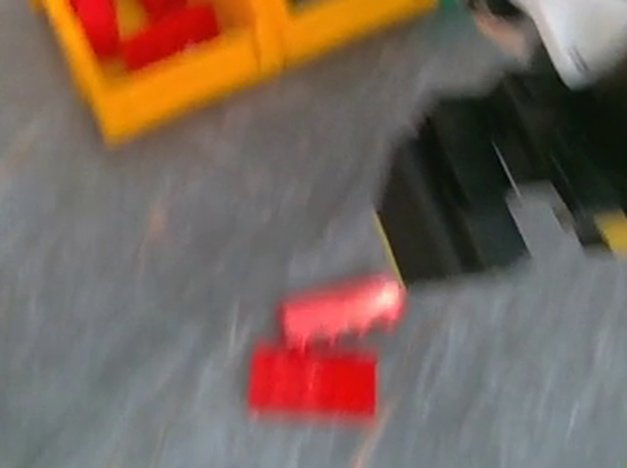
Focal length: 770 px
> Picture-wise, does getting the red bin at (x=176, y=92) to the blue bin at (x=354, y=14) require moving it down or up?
up
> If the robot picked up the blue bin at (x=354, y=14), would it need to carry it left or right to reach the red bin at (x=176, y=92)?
left
